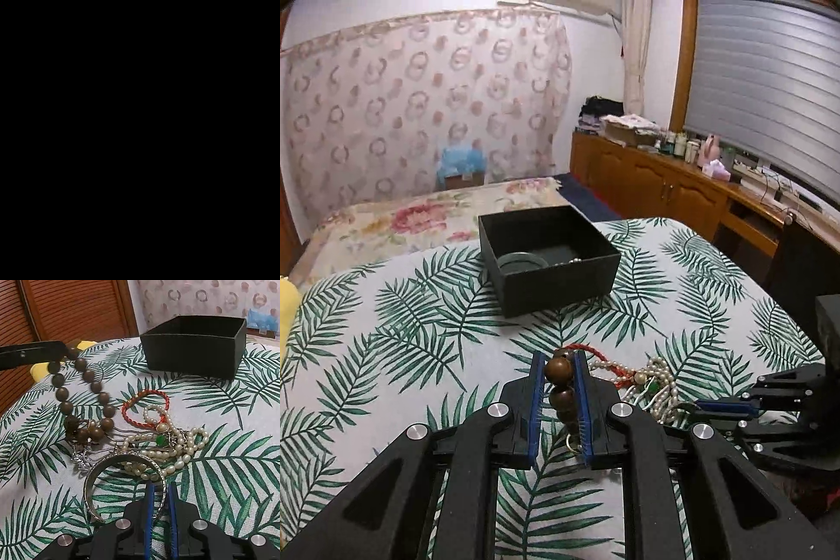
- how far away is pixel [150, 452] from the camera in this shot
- About 14.7 cm.
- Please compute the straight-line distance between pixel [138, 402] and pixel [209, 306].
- Around 207.0 cm.
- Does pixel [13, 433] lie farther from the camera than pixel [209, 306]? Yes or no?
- No
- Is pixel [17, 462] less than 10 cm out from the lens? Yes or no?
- No
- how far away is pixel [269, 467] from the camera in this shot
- The camera is 11.3 cm from pixel [269, 467].
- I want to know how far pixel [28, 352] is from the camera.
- Roughly 12.3 cm.
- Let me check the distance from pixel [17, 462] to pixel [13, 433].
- Best guess: 8.8 cm.
